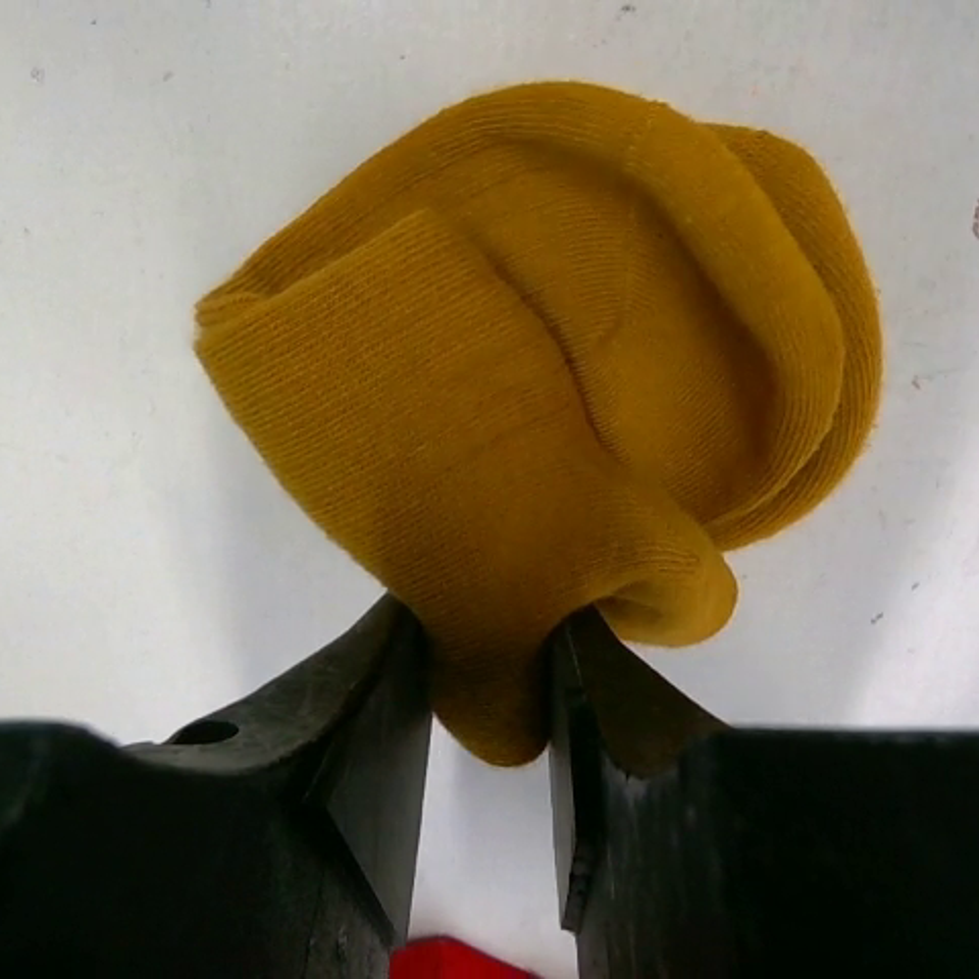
For alignment with the mustard sock seen at x=555, y=357, the direction of travel is right.
For the fingertips to be even with the mustard sock seen at x=555, y=357, the arm must advance 10 mm.
